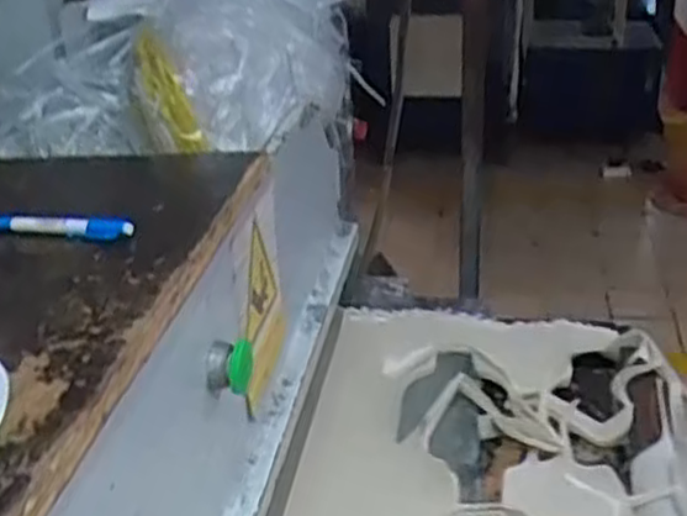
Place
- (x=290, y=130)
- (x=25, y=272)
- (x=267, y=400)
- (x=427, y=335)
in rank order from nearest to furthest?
(x=25, y=272), (x=267, y=400), (x=290, y=130), (x=427, y=335)

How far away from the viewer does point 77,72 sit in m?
1.018

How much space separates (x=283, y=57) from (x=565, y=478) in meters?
0.509

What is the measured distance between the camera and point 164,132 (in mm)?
854

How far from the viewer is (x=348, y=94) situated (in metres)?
1.095

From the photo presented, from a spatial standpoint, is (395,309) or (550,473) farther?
(395,309)

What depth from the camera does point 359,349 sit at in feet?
3.489

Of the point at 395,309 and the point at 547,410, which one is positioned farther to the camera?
the point at 395,309

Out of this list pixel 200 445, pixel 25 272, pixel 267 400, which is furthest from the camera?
pixel 267 400

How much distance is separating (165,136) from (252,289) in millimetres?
198

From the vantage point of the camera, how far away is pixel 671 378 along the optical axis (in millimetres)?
932

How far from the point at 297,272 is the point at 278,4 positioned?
0.289m

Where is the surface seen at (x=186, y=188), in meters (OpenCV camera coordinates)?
(-0.124, -0.055, 0.719)

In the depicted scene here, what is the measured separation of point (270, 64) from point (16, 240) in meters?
0.338

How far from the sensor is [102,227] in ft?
2.043

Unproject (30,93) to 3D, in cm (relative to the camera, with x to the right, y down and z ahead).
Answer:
(-34.2, -18.0, 99.5)

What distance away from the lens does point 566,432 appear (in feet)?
2.935

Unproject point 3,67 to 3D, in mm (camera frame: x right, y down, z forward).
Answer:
(-419, -234, 1122)

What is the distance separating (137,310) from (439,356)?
0.544 m

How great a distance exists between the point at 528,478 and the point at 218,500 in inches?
11.26

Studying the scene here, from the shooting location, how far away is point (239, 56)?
842 mm

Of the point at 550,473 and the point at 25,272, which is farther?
the point at 550,473

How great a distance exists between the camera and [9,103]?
3.332 feet
